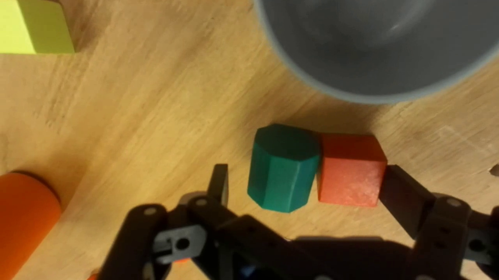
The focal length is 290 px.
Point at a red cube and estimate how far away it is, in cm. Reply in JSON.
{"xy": [350, 175], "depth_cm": 15.2}
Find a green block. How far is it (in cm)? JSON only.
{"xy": [285, 171], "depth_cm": 14.9}
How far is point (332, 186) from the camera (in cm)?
15.7
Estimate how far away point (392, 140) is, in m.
0.172
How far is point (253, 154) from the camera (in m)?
0.160
